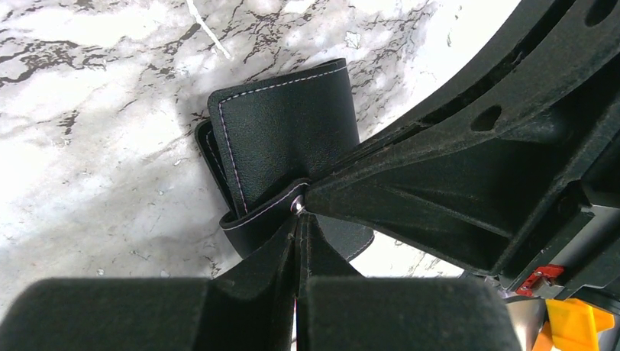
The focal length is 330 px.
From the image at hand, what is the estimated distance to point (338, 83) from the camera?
15.1 centimetres

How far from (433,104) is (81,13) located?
0.381ft

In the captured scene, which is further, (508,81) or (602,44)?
(508,81)

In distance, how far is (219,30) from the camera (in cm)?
12.7

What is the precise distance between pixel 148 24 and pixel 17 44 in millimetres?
36

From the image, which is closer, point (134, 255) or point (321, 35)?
point (134, 255)

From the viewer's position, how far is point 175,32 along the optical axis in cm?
11.7

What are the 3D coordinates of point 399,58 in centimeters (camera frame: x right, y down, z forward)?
(5.5, -7.1, 20.0)

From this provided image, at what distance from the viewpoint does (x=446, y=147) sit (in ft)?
0.330

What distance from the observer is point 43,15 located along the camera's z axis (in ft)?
0.309

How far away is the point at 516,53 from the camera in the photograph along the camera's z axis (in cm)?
9.8

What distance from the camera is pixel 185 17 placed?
11.8 centimetres

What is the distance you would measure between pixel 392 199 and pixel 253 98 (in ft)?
0.217

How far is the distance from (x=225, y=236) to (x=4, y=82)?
0.091 metres

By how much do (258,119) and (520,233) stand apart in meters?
0.100

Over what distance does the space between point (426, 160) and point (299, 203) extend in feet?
0.182

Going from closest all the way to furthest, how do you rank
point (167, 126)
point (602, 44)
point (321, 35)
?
point (602, 44)
point (167, 126)
point (321, 35)

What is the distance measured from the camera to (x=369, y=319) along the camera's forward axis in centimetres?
3.1

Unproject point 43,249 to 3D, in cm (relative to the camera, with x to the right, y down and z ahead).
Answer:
(-8.6, 2.4, 10.7)

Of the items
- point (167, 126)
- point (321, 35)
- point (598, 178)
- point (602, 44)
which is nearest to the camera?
point (602, 44)

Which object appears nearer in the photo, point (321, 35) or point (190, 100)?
point (190, 100)

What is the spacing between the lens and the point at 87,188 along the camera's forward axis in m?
0.111

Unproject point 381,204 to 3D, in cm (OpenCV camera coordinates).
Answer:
(2.9, 1.1, 13.2)
